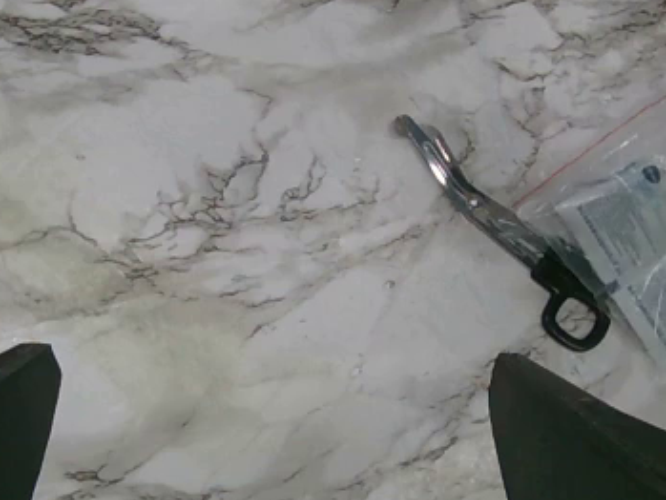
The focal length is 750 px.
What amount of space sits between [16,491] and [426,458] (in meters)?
0.253

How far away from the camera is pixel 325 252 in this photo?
0.356m

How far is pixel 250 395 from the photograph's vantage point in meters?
0.339

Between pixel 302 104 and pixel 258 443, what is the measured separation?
0.162m

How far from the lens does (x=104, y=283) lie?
0.333 metres

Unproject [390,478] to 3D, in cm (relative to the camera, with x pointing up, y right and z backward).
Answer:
(-10.6, 2.6, -34.6)

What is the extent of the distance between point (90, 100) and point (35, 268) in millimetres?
82

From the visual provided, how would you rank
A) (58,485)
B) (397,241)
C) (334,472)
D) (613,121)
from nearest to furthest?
1. (58,485)
2. (334,472)
3. (397,241)
4. (613,121)

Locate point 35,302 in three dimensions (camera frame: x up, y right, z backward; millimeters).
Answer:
(-23, -133, -326)

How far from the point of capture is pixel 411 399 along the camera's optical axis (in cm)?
35.3

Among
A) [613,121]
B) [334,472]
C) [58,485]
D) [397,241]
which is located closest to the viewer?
[58,485]

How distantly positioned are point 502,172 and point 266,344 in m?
0.146

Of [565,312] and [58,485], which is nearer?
[58,485]

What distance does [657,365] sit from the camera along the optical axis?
1.251 feet

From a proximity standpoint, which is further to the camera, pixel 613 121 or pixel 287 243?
pixel 613 121

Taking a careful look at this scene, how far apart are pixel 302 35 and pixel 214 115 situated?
0.060m

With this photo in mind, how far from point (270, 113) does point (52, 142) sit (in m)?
0.102

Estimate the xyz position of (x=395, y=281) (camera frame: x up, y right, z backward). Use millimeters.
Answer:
(-15, 30, -360)

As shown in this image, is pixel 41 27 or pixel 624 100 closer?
pixel 41 27

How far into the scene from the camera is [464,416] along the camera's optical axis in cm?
35.7

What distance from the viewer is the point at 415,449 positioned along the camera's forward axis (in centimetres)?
35.0

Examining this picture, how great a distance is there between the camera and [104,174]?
340mm

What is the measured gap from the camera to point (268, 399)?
340 mm
